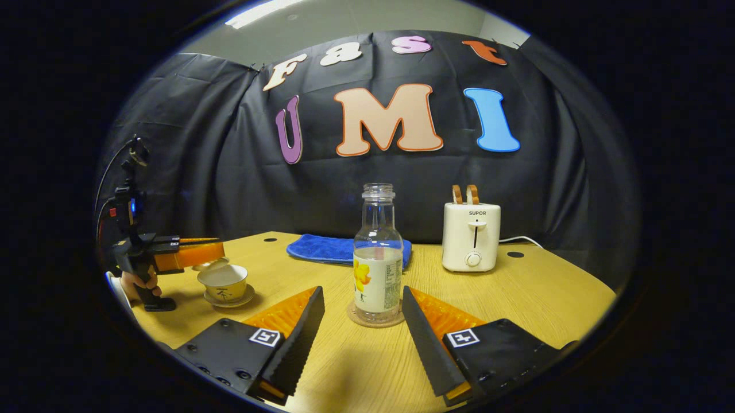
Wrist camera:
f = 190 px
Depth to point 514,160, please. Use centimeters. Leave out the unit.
44.7
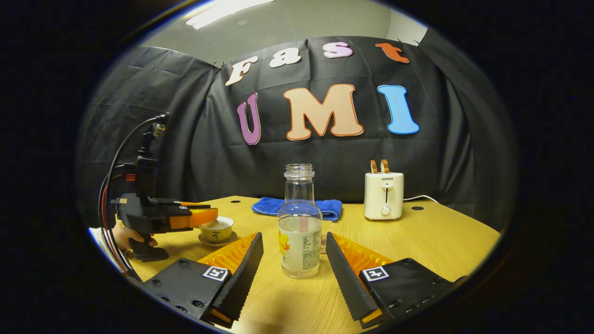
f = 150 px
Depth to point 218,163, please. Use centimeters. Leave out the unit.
91.2
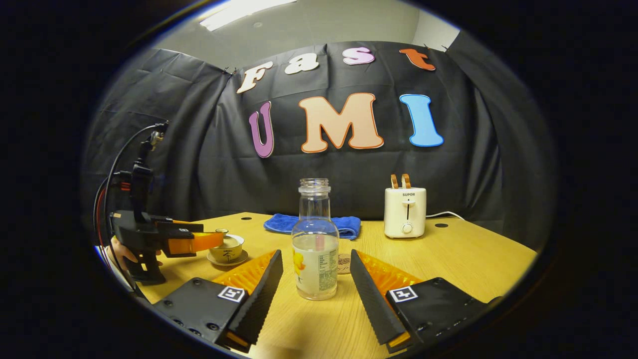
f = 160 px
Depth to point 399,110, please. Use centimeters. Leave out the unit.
59.5
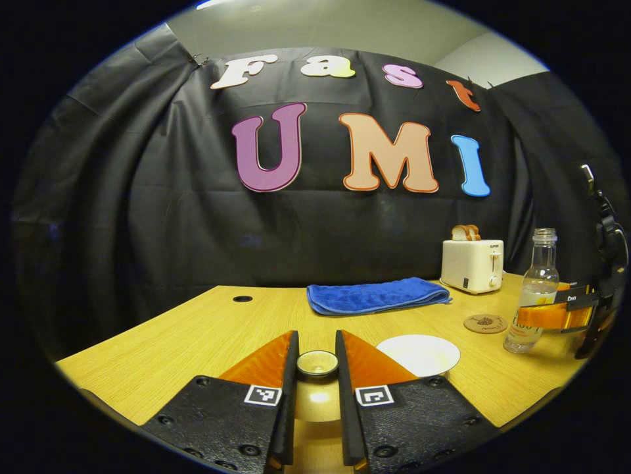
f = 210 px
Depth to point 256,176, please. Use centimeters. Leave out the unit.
62.5
